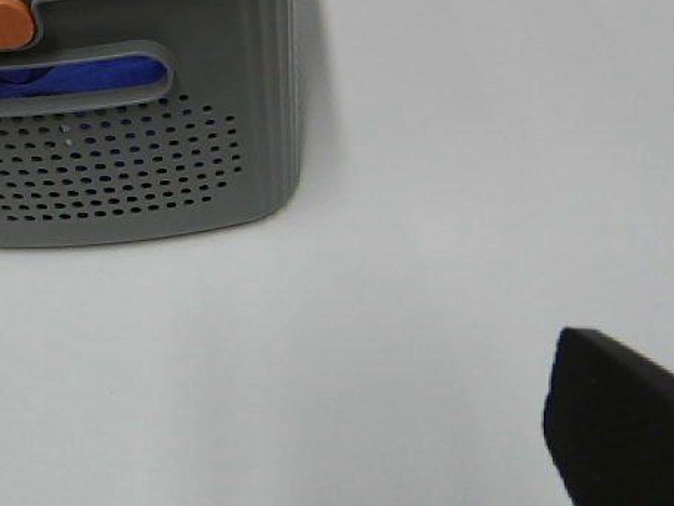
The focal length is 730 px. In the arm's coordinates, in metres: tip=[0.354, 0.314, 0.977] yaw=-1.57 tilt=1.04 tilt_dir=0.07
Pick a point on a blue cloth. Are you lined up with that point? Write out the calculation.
Blue cloth: at (130, 71)
Where the gripper would land if lowered straight down: below the image
Error right in the image ≈ -0.071 m
Error up in the image ≈ 0.208 m
Image right, in the arm's axes = (cos(yaw), sin(yaw)) = (cos(-1.57), sin(-1.57)) = (0.001, -1.000)
Image up, in the arm's axes = (-sin(yaw), cos(yaw)) = (1.000, 0.001)
Move = error right · image right + error up · image up = -0.071 · (0.001, -1.000) + 0.208 · (1.000, 0.001) = (0.208, 0.071) m
Goal = tip + move = (0.354, 0.314) + (0.208, 0.071) = (0.562, 0.385) m
Distance to move = √(0.208² + 0.071²) = 0.220 m
Lined up (within 0.02 m)? 0.220 ≥ 0.02, so no
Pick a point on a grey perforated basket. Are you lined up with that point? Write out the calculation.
Grey perforated basket: at (189, 153)
Where the gripper would land if lowered straight down: below the image
Error right in the image ≈ -0.053 m
Error up in the image ≈ 0.208 m
Image right, in the arm's axes = (cos(yaw), sin(yaw)) = (cos(-1.57), sin(-1.57)) = (0.001, -1.000)
Image up, in the arm's axes = (-sin(yaw), cos(yaw)) = (1.000, 0.001)
Move = error right · image right + error up · image up = -0.053 · (0.001, -1.000) + 0.208 · (1.000, 0.001) = (0.208, 0.053) m
Goal = tip + move = (0.354, 0.314) + (0.208, 0.053) = (0.562, 0.367) m
Distance to move = √(0.208² + 0.053²) = 0.215 m
Lined up (within 0.02 m)? 0.215 ≥ 0.02, so no
